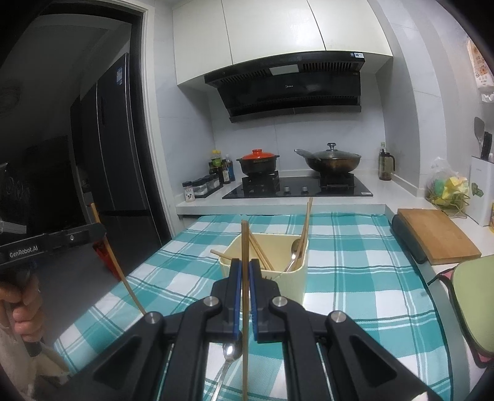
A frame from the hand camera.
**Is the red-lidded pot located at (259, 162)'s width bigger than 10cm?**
Yep.

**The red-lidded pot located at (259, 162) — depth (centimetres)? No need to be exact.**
99

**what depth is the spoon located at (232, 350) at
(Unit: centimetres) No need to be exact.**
26

